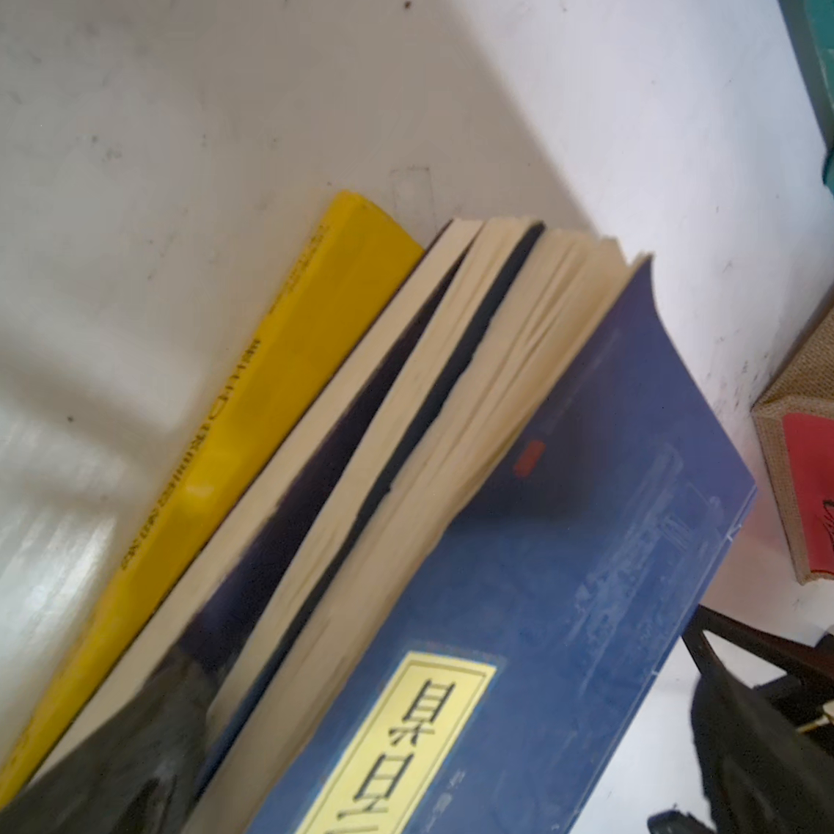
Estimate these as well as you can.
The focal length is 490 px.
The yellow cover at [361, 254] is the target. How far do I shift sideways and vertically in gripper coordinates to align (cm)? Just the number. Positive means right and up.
[-2.1, 6.8]
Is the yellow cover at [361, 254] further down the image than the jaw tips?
no
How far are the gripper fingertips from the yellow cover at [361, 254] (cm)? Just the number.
8.9
